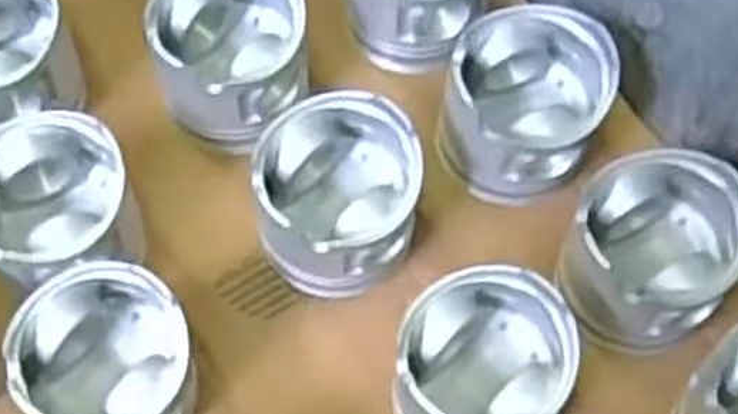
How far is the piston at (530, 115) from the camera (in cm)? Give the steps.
Edge pixels: (522, 3), (521, 203)
True span ≈ 11.8 cm
Span in pixels = √((522 - 521)² + (203 - 3)²) = 200 px
Focal length ≈ 1130 px
Depth = focal length · true span / span in pixels = 1130 · 11.8 / 200 = 66.7 cm
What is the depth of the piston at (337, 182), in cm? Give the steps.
Edge pixels: (337, 90), (337, 298)
True span ≈ 12.0 cm
Span in pixels = 298 - 90 = 208 px
Depth = focal length · true span / span in pixels = 1130 · 12.0 / 208 = 65.2 cm
